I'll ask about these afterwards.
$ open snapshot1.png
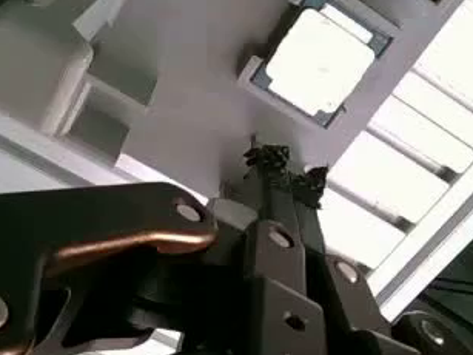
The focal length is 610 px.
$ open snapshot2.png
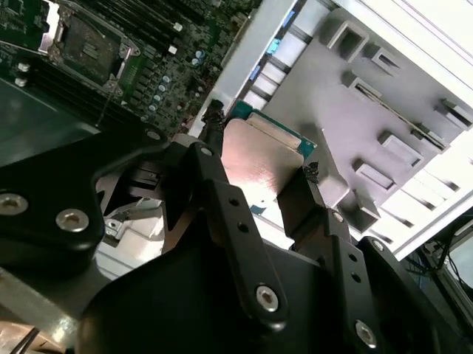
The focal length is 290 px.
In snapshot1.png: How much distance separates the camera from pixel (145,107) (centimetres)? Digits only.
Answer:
29.2
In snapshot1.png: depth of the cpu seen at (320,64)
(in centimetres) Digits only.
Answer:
30.8
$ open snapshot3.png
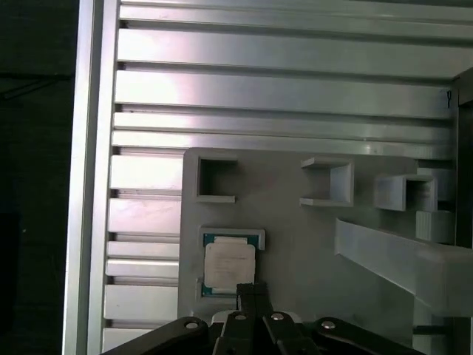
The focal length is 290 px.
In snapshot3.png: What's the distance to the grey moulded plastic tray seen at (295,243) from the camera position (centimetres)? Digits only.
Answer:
26.7
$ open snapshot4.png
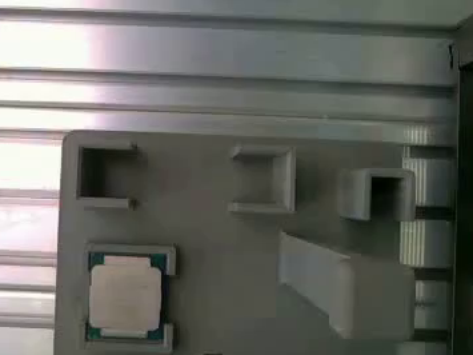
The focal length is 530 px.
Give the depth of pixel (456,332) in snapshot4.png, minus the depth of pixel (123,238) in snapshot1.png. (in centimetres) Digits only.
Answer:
24.8
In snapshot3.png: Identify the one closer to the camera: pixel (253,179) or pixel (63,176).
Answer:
pixel (253,179)
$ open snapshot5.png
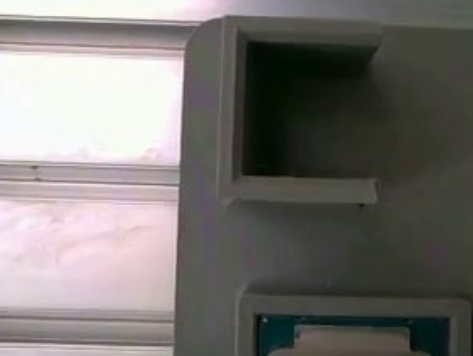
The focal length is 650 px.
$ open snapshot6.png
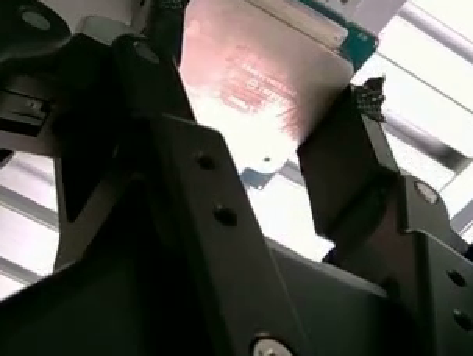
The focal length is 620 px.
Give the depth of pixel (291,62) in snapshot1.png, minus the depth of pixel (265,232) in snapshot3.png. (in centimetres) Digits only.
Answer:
4.1
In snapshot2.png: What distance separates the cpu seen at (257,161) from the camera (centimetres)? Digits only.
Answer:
14.4
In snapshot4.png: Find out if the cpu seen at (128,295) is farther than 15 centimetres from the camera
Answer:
yes
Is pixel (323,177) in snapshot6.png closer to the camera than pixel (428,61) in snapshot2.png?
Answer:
yes
